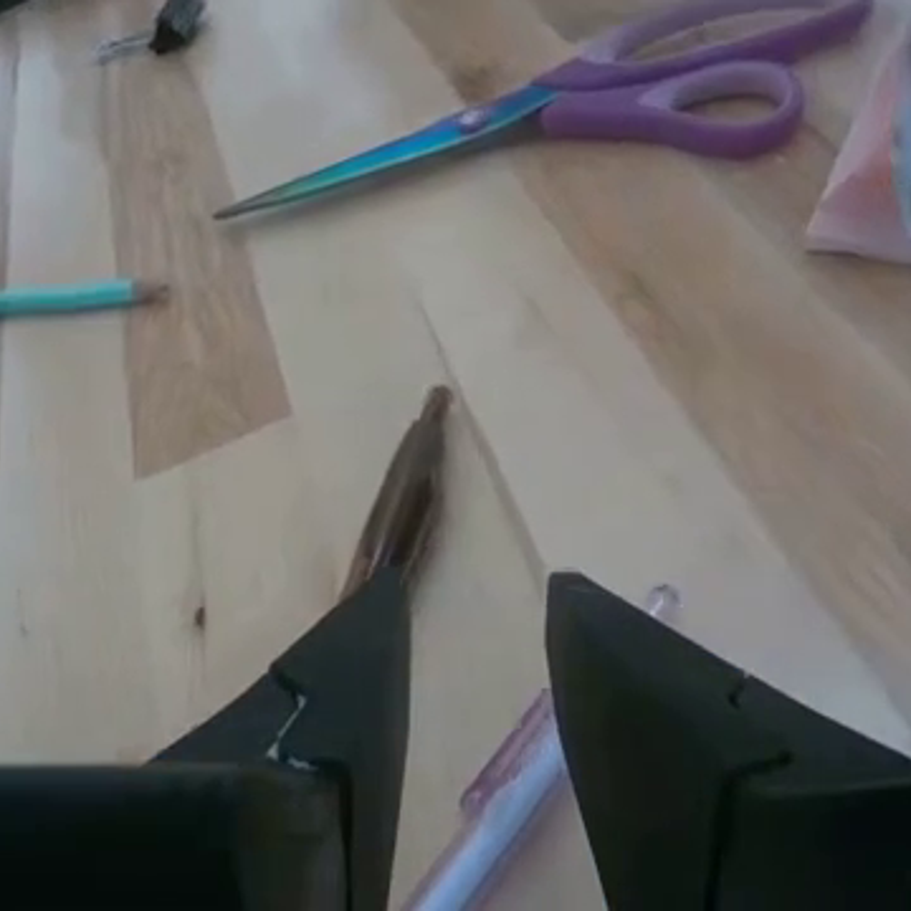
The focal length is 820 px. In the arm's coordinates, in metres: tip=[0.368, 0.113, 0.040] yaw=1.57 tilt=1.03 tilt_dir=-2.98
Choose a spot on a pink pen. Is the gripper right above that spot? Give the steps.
Pink pen: at (504, 798)
Spot straight below the gripper: (543, 738)
Error right in the image ≈ -0.008 m
Error up in the image ≈ -0.011 m
Image right, in the arm's axes = (cos(yaw), sin(yaw)) = (cos(1.57), sin(1.57)) = (0.001, 1.000)
Image up, in the arm's axes = (-sin(yaw), cos(yaw)) = (-1.000, 0.001)
Move = error right × image right + error up × image up = -0.008 × (0.001, 1.000) + (-0.011) × (-1.000, 0.001) = (0.011, -0.008) m
New position = tip + move = (0.368, 0.113) + (0.011, -0.008) = (0.379, 0.105) m
Length of the move = √(0.011² + (-0.008)²) = 0.014 m
Lined up (within 0.02 m)? 0.014 < 0.02, so yes
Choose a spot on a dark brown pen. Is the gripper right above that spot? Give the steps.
Dark brown pen: at (403, 520)
Spot straight below the gripper: (543, 738)
Error right in the image ≈ -0.026 m
Error up in the image ≈ 0.050 m
Image right, in the arm's axes = (cos(yaw), sin(yaw)) = (cos(1.57), sin(1.57)) = (0.001, 1.000)
Image up, in the arm's axes = (-sin(yaw), cos(yaw)) = (-1.000, 0.001)
Move = error right × image right + error up × image up = -0.026 × (0.001, 1.000) + 0.050 × (-1.000, 0.001) = (-0.050, -0.026) m
New position = tip + move = (0.368, 0.113) + (-0.050, -0.026) = (0.318, 0.087) m
Length of the move = √((-0.050)² + (-0.026)²) = 0.056 m
Lined up (within 0.02 m)? 0.056 ≥ 0.02, so no
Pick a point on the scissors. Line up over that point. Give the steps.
Scissors: at (611, 97)
Spot straight below the gripper: (543, 738)
Error right in the image ≈ 0.041 m
Error up in the image ≈ 0.188 m
Image right, in the arm's axes = (cos(yaw), sin(yaw)) = (cos(1.57), sin(1.57)) = (0.001, 1.000)
Image up, in the arm's axes = (-sin(yaw), cos(yaw)) = (-1.000, 0.001)
Move = error right × image right + error up × image up = 0.041 × (0.001, 1.000) + 0.188 × (-1.000, 0.001) = (-0.188, 0.041) m
New position = tip + move = (0.368, 0.113) + (-0.188, 0.041) = (0.180, 0.154) m
Length of the move = √((-0.188)² + 0.041²) = 0.192 m
Lined up before the move (within 0.02 m)? 0.192 ≥ 0.02, so no
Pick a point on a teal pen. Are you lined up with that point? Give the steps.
Teal pen: at (77, 299)
Spot straight below the gripper: (543, 738)
Error right in the image ≈ -0.140 m
Error up in the image ≈ 0.158 m
Image right, in the arm's axes = (cos(yaw), sin(yaw)) = (cos(1.57), sin(1.57)) = (0.001, 1.000)
Image up, in the arm's axes = (-sin(yaw), cos(yaw)) = (-1.000, 0.001)
Move = error right × image right + error up × image up = -0.140 × (0.001, 1.000) + 0.158 × (-1.000, 0.001) = (-0.158, -0.140) m
New position = tip + move = (0.368, 0.113) + (-0.158, -0.140) = (0.210, -0.027) m
Length of the move = √((-0.158)² + (-0.140)²) = 0.211 m
Lined up (within 0.02 m)? 0.211 ≥ 0.02, so no
